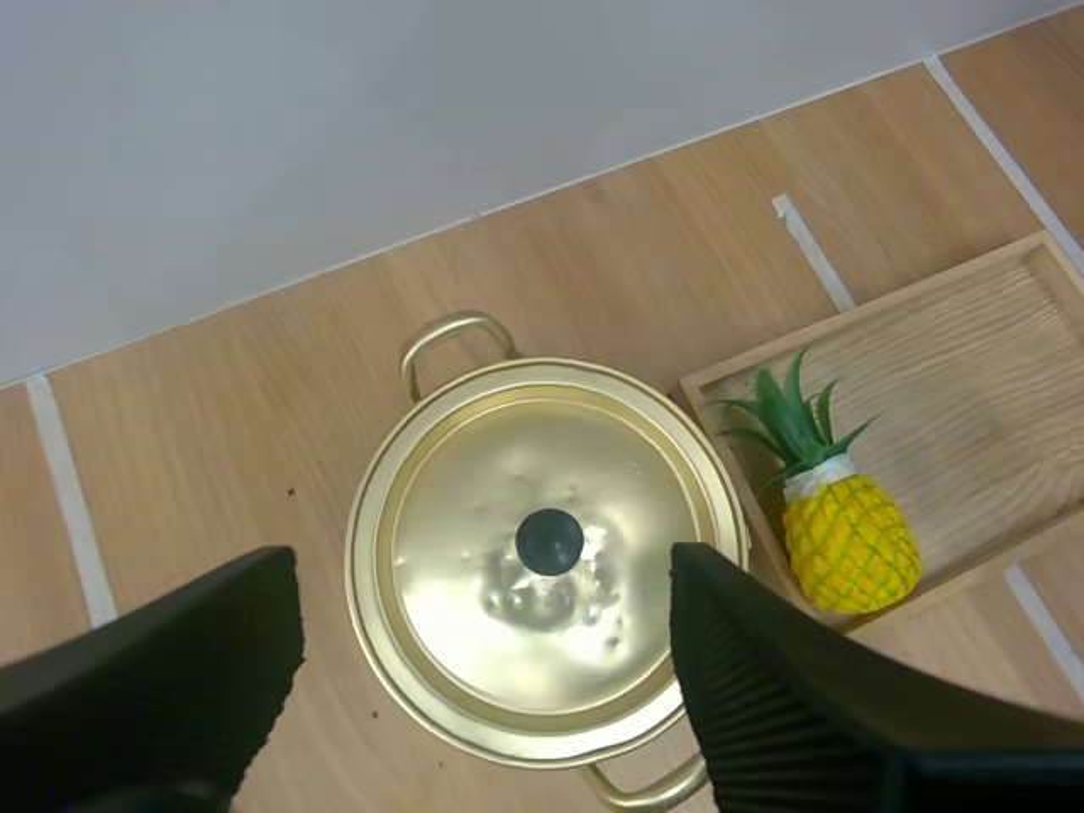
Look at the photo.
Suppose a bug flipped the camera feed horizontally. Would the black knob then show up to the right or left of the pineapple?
Right.
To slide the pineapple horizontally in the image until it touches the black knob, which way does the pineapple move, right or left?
Left.
